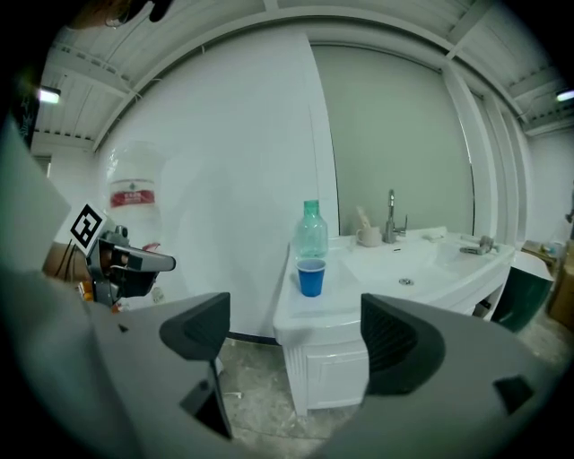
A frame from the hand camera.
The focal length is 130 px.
Give the pixel coordinates of the blue cup. (x=311, y=277)
Where in the image do you see a faucet, and how far from the camera (in metres)? (x=391, y=216), 0.575 m
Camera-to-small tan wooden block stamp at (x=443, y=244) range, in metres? I can't spot any small tan wooden block stamp.
does the surface at (x=203, y=225) sit further than 0.5 m away from the lens yes
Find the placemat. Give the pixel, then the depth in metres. The camera can't see the placemat from here.
What's the depth of the mug at (x=369, y=237) in this frame, in metres? approx. 0.570 m
